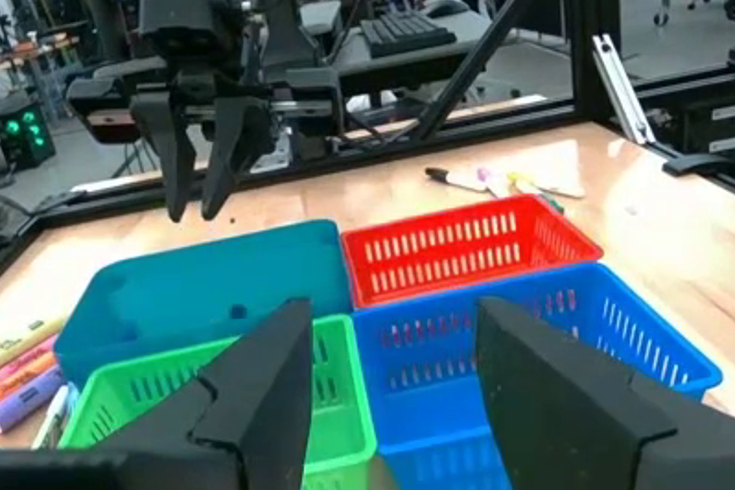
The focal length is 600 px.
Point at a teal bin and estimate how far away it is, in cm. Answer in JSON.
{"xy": [186, 297], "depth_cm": 46.3}
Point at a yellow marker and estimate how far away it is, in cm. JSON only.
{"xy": [30, 336], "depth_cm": 47.0}
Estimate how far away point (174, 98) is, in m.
0.393
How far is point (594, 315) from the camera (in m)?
0.344
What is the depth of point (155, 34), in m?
0.352
